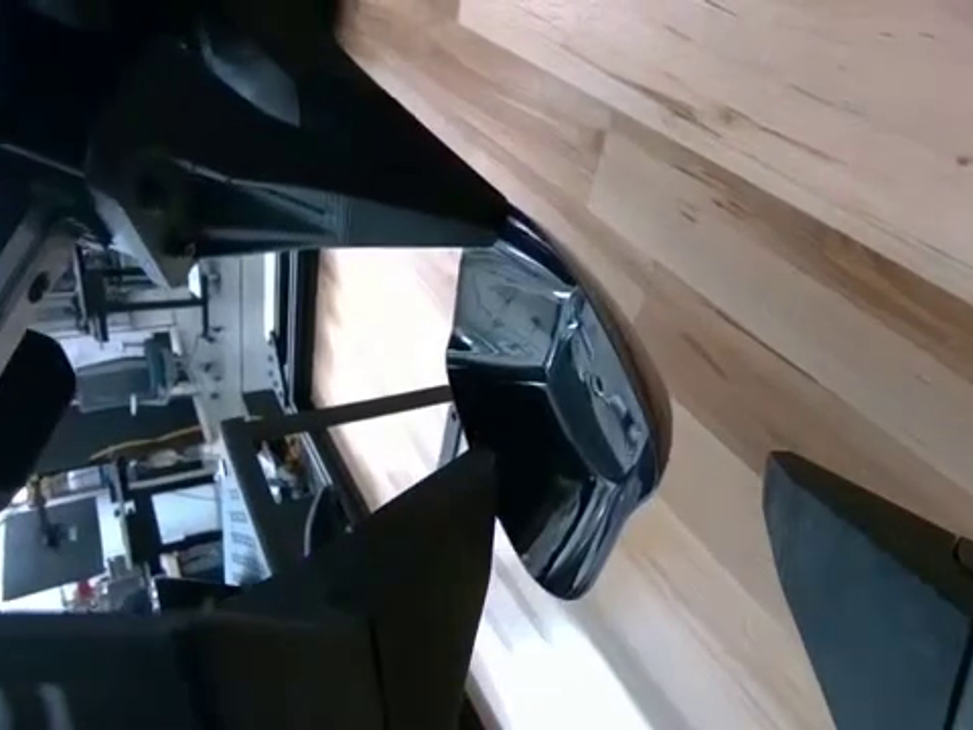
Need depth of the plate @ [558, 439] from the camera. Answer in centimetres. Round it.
about 15 cm
